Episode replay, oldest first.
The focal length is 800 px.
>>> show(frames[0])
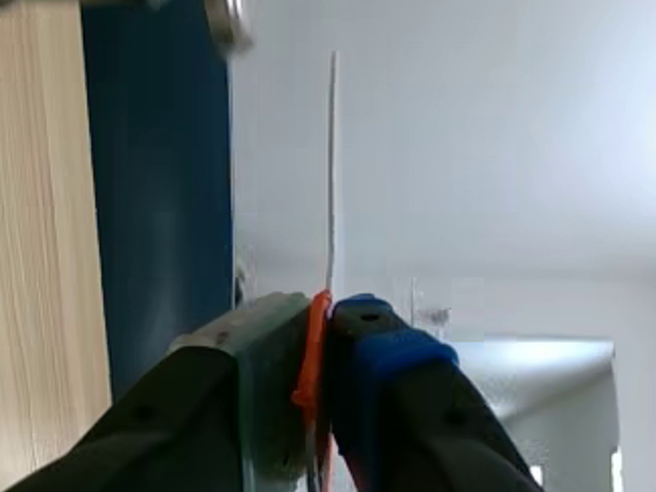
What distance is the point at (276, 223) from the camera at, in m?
Around 2.43 m
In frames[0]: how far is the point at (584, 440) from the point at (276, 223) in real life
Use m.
Around 1.36 m
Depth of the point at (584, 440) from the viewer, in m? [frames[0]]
Around 2.75 m
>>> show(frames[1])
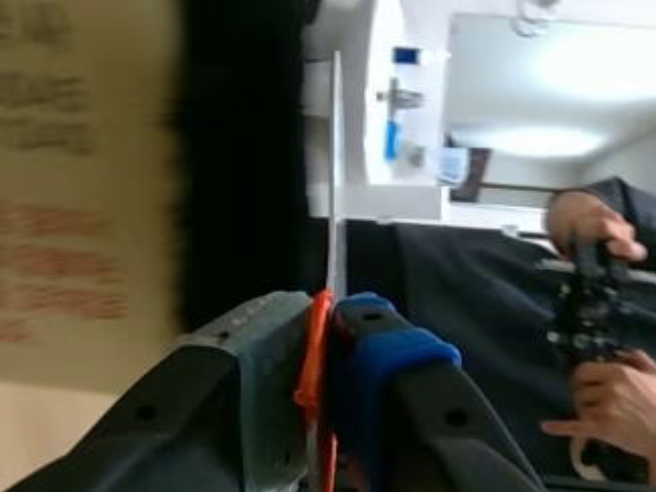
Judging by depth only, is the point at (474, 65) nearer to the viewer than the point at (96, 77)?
No
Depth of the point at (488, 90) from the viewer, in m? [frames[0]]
Around 1.68 m
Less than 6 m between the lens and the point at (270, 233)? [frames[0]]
Yes
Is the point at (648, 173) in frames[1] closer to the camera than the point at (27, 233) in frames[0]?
No
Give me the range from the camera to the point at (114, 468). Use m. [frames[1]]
Around 0.07 m
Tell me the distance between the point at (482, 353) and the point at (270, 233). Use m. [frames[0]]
Around 0.87 m
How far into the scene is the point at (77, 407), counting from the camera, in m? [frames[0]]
Around 0.50 m
